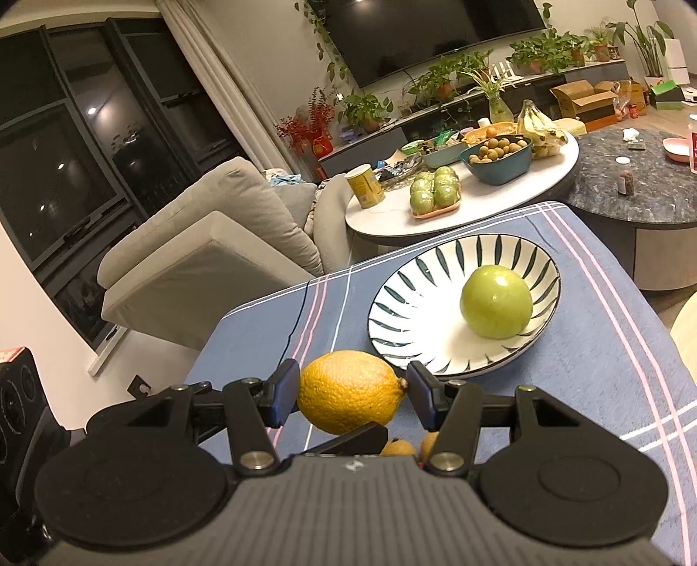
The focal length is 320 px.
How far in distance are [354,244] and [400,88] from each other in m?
1.84

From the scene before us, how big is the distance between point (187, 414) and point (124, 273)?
846mm

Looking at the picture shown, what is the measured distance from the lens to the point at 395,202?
91.8 cm

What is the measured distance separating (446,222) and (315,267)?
35.3 cm

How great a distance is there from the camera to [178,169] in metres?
1.75

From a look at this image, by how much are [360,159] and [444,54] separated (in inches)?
42.66

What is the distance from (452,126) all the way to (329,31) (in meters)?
1.21

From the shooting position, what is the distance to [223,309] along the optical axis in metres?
0.75

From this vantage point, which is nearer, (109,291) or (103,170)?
(109,291)

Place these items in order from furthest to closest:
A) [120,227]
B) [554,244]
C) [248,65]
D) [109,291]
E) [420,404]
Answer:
[248,65] → [120,227] → [109,291] → [554,244] → [420,404]

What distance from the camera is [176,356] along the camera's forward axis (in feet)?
4.03

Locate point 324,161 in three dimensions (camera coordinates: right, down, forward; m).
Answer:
(-0.214, -0.994, 2.379)

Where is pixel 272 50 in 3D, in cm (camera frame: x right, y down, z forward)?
(-63.9, -191.3, 202.3)

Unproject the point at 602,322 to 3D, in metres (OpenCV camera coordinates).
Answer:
(0.206, 0.027, 0.207)

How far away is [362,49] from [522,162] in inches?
79.67

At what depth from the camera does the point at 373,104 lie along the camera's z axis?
210.3 cm

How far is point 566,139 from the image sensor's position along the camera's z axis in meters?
0.60

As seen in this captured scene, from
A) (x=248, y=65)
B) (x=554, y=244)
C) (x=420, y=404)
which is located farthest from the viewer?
(x=248, y=65)

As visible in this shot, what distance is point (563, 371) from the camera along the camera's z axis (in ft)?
0.65

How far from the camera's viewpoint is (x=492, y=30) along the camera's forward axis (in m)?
1.67

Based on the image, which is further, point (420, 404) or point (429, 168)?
point (429, 168)

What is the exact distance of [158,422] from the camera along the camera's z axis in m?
0.07

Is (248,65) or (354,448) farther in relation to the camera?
(248,65)
